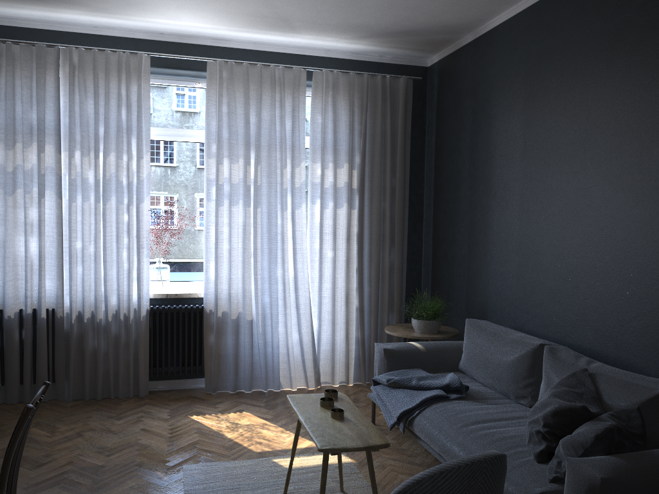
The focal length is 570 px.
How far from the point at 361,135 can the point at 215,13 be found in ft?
5.19

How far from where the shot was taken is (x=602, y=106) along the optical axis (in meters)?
3.20

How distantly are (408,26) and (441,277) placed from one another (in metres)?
2.13

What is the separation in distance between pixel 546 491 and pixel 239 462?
185cm

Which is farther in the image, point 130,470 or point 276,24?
point 276,24

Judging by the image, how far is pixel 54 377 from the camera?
14.9 ft

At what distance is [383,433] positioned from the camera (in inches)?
157

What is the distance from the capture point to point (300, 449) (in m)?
3.66

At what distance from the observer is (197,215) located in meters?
5.11

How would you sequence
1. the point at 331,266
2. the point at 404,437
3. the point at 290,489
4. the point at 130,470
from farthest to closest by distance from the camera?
the point at 331,266 → the point at 404,437 → the point at 130,470 → the point at 290,489

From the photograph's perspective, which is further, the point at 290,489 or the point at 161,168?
the point at 161,168

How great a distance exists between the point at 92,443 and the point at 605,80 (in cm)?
381

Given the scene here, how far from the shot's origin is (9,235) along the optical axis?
14.3ft

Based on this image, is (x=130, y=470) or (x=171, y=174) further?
(x=171, y=174)

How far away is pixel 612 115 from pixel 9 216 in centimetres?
420

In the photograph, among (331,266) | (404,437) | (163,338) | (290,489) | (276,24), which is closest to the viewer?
(290,489)

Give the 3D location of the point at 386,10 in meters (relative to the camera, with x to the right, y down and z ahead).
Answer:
(0.41, -1.78, 4.13)

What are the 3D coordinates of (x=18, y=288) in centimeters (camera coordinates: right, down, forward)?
(-242, 25, 444)

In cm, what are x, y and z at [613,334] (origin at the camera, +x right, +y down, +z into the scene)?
(155, 43, 311)

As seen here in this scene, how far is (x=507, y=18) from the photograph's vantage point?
4.10 m

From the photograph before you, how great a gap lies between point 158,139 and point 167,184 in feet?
1.28

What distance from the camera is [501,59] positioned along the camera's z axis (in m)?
4.18

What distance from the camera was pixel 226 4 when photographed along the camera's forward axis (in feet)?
13.3
